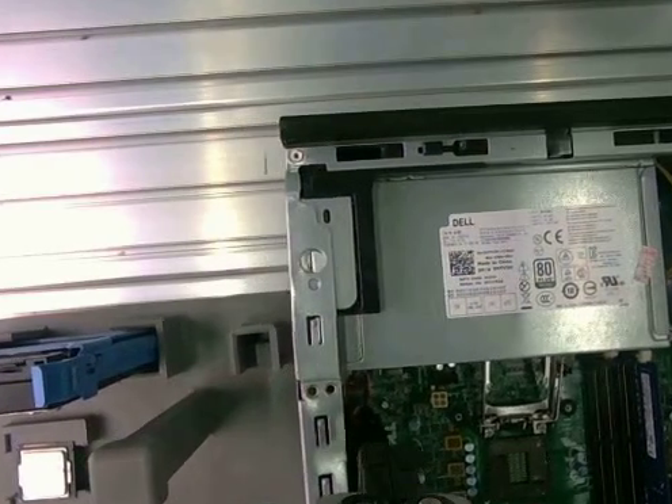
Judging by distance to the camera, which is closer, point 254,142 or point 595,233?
point 595,233

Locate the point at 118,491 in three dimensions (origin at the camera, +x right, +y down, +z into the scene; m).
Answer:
(-0.092, 0.102, 0.228)

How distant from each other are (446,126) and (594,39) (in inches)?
9.97

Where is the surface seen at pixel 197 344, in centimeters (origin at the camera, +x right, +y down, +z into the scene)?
(-9.5, 6.4, 37.1)

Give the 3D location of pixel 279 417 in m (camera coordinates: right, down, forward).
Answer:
(-0.038, 0.114, 0.368)

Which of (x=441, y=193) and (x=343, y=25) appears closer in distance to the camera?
(x=441, y=193)

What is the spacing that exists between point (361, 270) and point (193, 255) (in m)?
0.20

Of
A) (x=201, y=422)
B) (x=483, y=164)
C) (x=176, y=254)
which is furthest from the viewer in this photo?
(x=176, y=254)

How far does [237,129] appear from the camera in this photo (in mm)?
387

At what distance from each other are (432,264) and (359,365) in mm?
50

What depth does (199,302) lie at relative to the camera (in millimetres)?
375

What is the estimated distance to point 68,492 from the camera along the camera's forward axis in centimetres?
35.3

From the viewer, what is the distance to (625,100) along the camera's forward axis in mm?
210

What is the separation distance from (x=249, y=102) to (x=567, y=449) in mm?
325

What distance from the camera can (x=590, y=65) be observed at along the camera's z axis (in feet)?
1.27

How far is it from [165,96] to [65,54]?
0.08 m

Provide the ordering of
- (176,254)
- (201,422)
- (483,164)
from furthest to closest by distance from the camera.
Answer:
(176,254), (201,422), (483,164)

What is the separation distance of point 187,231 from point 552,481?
302 mm

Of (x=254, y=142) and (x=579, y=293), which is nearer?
(x=579, y=293)

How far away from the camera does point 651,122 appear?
212 mm

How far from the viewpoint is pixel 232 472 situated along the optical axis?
36.4 cm

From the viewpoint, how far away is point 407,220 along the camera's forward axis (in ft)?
0.72

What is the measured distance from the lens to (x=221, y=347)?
1.218 feet
